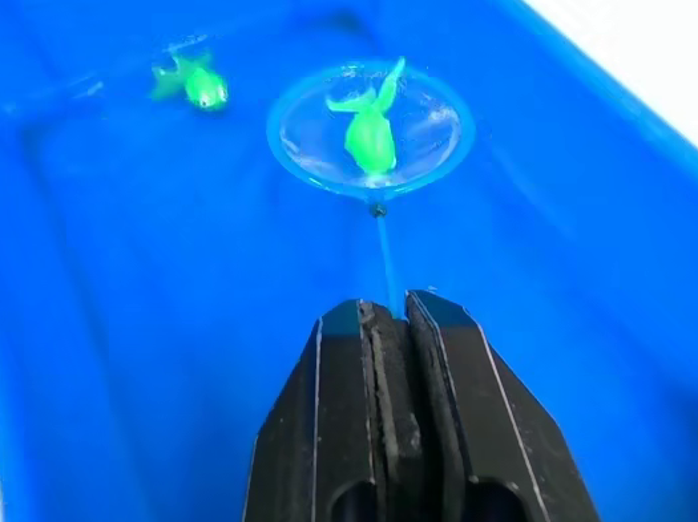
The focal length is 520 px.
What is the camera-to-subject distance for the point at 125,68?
24.9 cm

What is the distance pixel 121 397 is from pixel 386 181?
11.9cm

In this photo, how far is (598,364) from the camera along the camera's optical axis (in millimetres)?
176

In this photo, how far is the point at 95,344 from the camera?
183mm

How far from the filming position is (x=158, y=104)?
0.252 metres

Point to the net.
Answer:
(370, 133)

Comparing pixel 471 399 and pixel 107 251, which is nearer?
pixel 471 399

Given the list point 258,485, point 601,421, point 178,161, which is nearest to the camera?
point 258,485

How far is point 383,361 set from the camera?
7.0 centimetres

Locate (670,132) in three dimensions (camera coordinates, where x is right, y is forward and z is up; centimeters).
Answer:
(9.7, 15.4, 3.9)

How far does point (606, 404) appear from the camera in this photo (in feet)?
0.547

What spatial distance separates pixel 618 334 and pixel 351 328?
14.5 cm

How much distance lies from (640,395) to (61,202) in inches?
9.21

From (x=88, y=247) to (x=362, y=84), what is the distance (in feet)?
0.422

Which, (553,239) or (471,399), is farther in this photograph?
(553,239)

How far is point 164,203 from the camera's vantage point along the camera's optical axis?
22.0cm

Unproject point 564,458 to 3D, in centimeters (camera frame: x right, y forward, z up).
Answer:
(2.5, 5.8, -2.3)

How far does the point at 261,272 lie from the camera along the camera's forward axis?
0.654 feet
